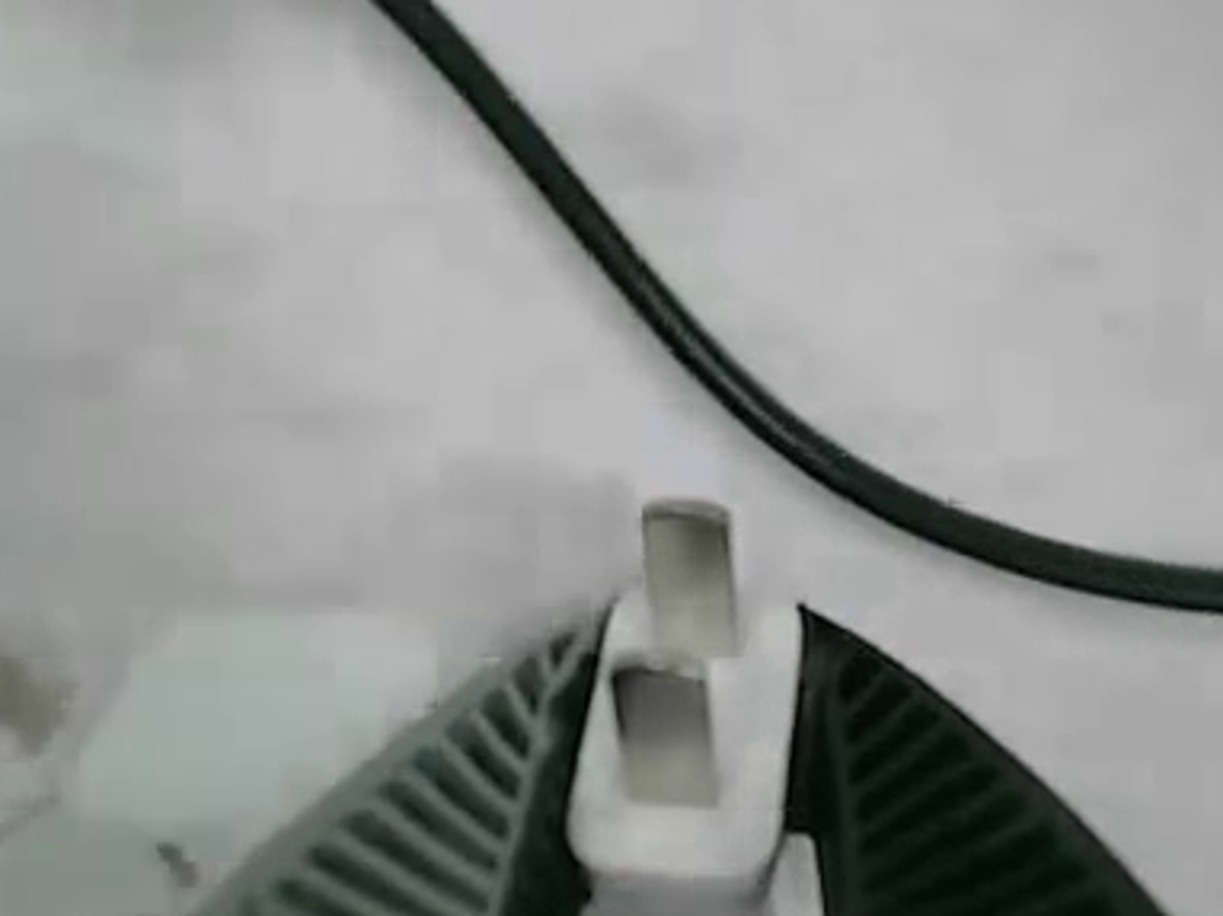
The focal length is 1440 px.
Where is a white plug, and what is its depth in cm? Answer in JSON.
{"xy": [675, 818], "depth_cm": 10.7}
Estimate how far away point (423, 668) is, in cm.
13.7
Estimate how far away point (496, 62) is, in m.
0.118
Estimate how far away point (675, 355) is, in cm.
12.5
